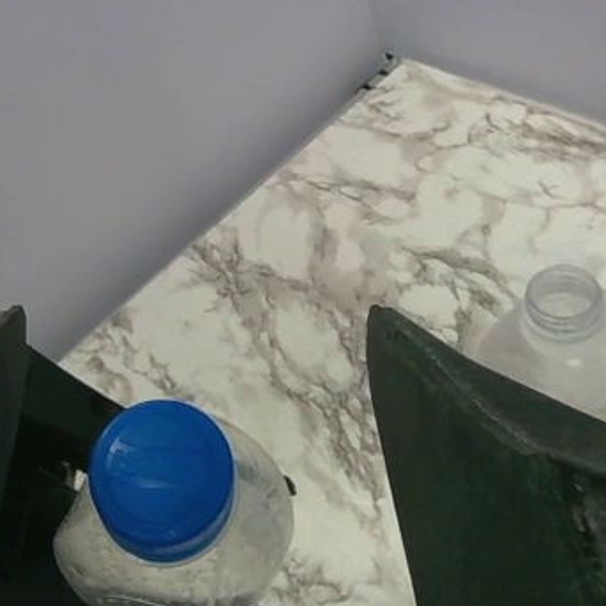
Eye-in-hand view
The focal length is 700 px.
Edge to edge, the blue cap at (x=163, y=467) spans 2.9 centimetres.
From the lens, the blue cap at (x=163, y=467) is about 13.7 centimetres away.
